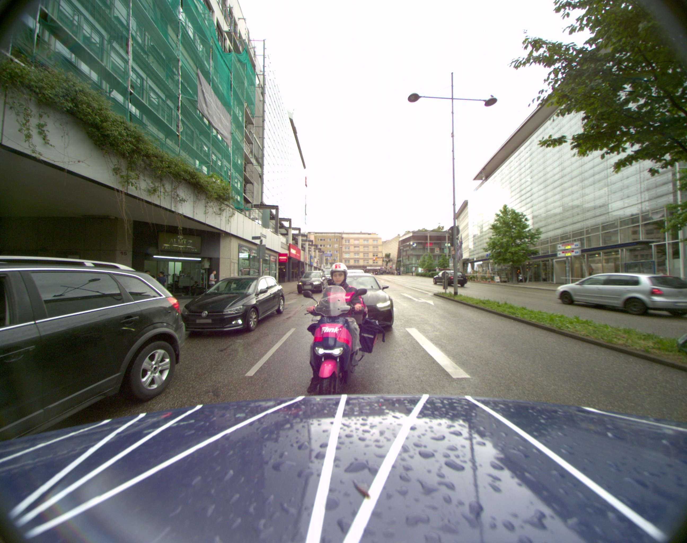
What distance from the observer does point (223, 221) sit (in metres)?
13.8

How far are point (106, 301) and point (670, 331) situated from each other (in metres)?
12.1

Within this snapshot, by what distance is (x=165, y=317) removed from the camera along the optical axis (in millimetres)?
3375

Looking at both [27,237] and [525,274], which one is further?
[525,274]

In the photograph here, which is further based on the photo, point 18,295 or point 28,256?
point 28,256

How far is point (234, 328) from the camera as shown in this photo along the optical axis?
582 centimetres

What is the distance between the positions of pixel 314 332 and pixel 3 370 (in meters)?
2.52

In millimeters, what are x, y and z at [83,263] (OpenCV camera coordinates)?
(-12040, -480, 11104)

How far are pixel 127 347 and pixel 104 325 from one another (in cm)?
32

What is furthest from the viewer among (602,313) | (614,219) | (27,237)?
(614,219)

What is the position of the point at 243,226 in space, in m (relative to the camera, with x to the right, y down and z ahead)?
(-6.81, -3.20, 16.27)

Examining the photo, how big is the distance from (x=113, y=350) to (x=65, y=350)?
41cm

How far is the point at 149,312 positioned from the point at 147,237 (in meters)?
11.5

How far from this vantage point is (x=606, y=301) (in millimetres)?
9113

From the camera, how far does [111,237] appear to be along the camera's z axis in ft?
36.7

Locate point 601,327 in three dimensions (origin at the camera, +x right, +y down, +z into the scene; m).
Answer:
(7.12, 1.47, 6.68)

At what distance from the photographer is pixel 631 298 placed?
8.32 meters

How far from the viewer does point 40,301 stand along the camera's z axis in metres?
3.14

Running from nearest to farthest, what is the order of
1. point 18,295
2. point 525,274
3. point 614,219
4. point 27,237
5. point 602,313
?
point 18,295 < point 602,313 < point 27,237 < point 614,219 < point 525,274

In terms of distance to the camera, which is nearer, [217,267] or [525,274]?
[217,267]

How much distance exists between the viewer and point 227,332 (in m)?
5.64

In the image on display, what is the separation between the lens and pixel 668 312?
7.46m

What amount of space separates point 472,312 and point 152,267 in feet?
59.4
